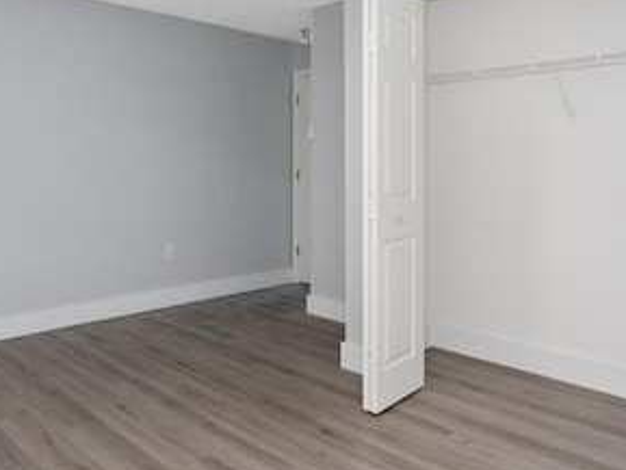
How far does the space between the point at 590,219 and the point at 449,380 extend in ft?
4.11

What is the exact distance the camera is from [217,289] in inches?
220

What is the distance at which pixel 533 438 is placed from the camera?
9.66ft

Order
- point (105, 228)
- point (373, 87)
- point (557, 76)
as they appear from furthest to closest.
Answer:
point (105, 228)
point (557, 76)
point (373, 87)

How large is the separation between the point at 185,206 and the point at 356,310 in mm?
2217

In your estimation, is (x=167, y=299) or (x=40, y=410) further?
(x=167, y=299)

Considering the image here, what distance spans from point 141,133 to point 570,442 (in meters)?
3.81

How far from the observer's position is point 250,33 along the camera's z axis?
18.3 ft

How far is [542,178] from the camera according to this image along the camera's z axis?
365cm

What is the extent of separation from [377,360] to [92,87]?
124 inches

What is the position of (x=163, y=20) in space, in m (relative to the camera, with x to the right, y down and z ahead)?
(-1.37, -1.95, 4.89)

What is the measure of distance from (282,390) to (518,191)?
1918 mm

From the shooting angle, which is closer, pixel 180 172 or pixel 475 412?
pixel 475 412

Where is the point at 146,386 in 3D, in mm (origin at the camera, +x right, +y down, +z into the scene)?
(-992, 865, 3416)

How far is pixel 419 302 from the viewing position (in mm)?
3446

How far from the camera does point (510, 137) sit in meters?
3.75

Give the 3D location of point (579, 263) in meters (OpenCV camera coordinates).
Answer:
(1.55, 0.14, 3.57)

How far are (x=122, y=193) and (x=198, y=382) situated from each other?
202 cm

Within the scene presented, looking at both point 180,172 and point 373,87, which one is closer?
point 373,87

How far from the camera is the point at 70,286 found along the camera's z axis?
454cm

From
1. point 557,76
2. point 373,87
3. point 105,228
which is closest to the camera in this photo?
point 373,87

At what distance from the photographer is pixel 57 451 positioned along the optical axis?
266 cm

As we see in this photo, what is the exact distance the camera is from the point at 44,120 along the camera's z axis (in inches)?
167
